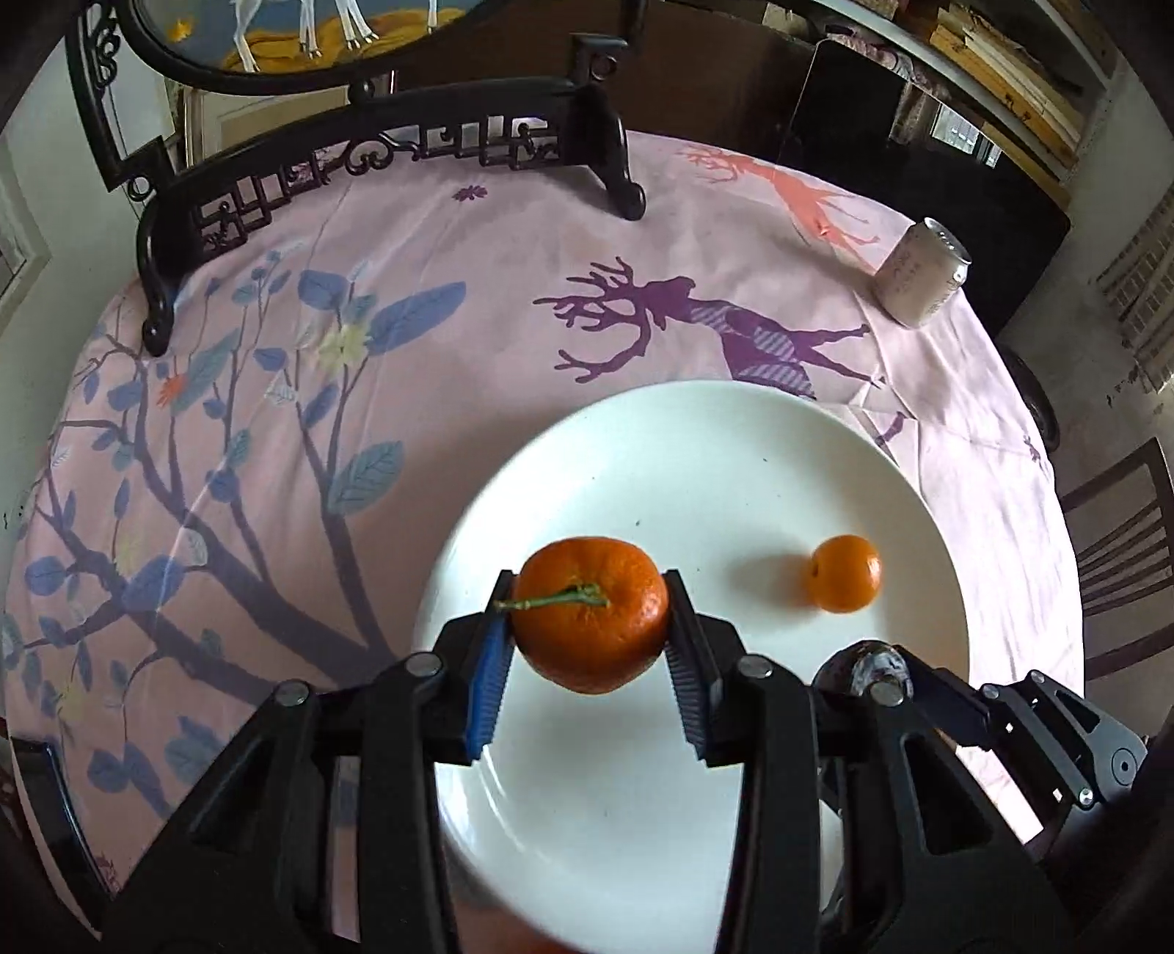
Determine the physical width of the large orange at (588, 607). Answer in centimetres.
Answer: About 3.8 centimetres
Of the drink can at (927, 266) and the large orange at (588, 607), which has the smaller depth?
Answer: The large orange
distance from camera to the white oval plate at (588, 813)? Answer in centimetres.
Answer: About 13.5 centimetres
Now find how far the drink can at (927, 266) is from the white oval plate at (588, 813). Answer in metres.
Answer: About 0.416 metres
